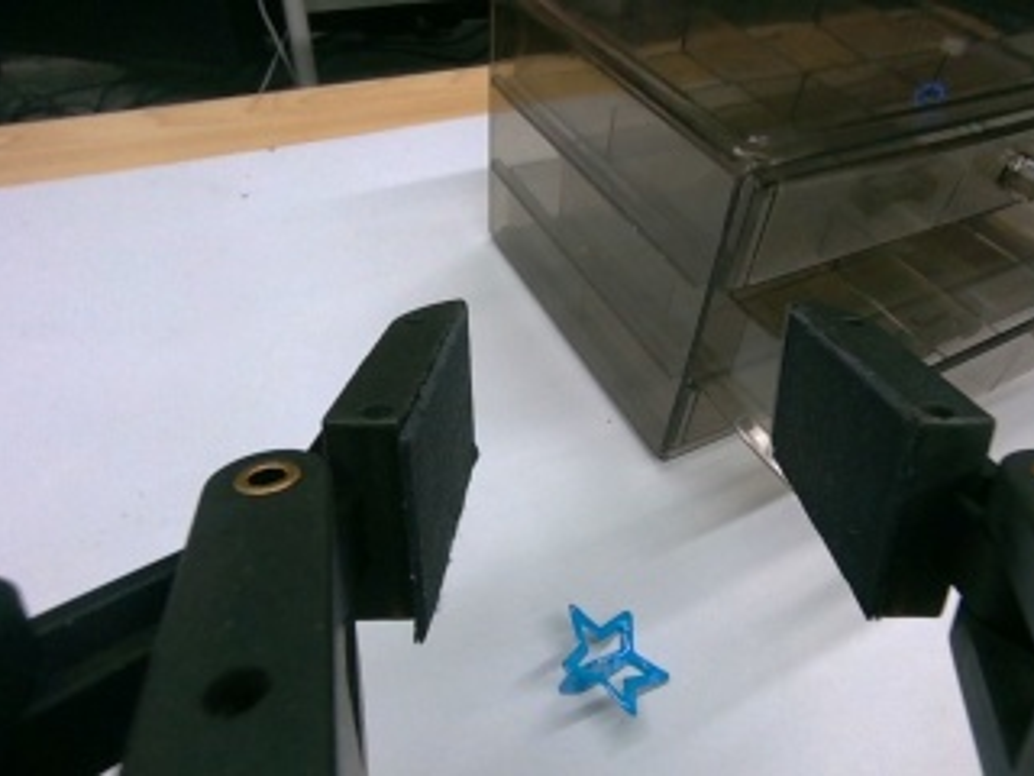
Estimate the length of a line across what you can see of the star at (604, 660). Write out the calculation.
Physical size ≈ 2.5 cm
Opposite edges: (567, 656), (660, 668)
Size in the image = √((660 - 567)² + (668 - 656)²) = 94 px
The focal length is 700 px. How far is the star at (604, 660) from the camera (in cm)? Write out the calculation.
Depth = focal length · physical size / size in the image = 700 · 2.5 / 94 = 18.6 cm
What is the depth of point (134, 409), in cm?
22.8
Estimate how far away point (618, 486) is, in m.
0.22
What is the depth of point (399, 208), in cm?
31.8
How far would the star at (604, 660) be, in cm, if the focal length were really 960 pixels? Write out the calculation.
Depth = focal length · physical size / size in the image = 960 · 2.5 / 94 = 25.5 cm
